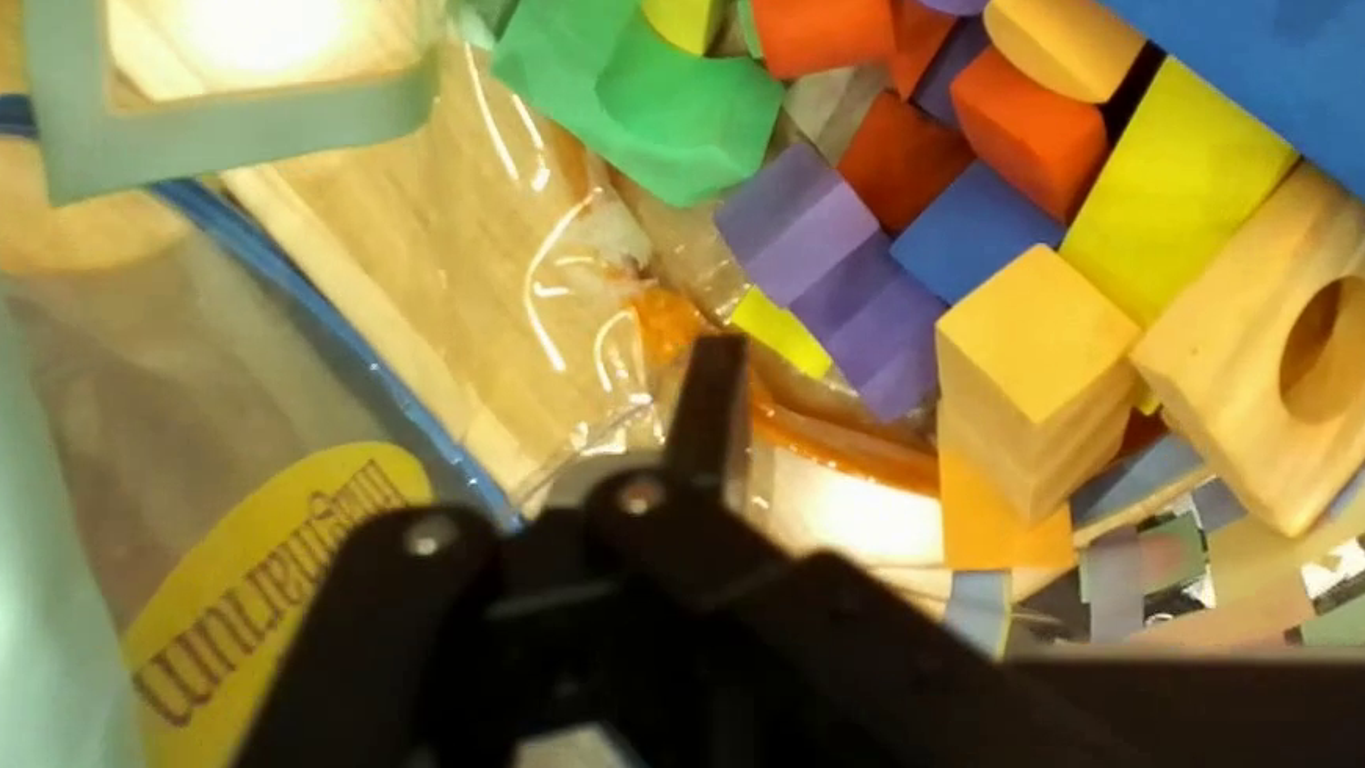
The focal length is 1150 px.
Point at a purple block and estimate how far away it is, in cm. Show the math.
Pixel: (795, 220)
Endpoints: (746, 273), (850, 190)
Size in pixels = √((850 − 746)² + (273 − 190)²) = 133 px
True size ≈ 3.7 cm
Depth = focal length × true size / size in pixels = 1150 × 3.7 / 133 = 32.0 cm
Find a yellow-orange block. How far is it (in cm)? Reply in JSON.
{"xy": [1060, 35], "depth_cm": 26.8}
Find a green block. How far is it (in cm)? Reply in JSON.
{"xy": [669, 110], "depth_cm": 34.0}
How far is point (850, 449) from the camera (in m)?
0.387
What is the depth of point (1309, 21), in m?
0.233
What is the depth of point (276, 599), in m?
0.288
